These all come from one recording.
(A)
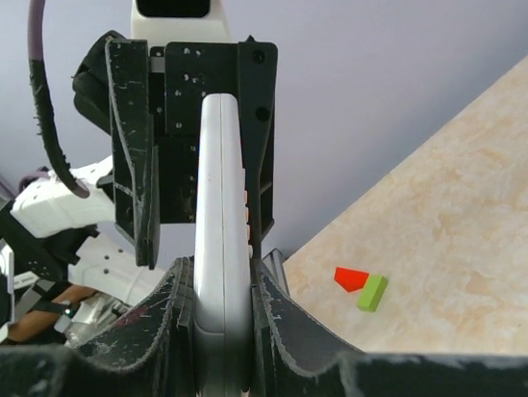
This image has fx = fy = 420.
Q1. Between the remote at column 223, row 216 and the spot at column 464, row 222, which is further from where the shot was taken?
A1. spot at column 464, row 222

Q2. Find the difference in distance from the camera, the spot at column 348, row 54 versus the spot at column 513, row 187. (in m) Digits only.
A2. 0.20

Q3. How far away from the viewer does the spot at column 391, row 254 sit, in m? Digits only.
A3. 0.61

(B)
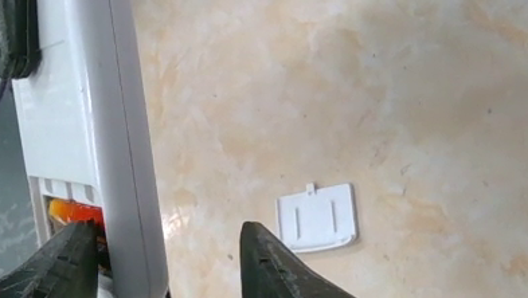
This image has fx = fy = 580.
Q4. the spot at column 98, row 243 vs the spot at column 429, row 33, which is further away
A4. spot at column 429, row 33

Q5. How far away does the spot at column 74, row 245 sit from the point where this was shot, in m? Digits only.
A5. 0.12

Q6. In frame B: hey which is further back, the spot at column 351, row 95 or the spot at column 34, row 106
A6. spot at column 351, row 95

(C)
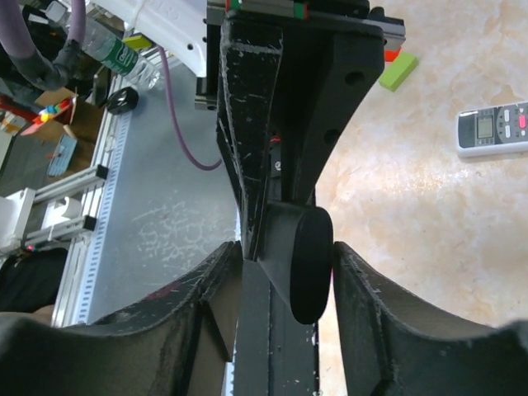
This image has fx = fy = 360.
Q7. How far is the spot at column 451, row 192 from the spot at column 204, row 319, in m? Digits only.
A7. 0.36

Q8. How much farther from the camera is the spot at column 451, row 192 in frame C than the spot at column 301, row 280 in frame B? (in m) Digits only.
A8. 0.27

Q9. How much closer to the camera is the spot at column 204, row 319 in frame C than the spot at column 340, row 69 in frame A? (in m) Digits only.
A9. 0.66

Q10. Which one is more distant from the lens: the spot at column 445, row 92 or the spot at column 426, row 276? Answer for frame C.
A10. spot at column 445, row 92

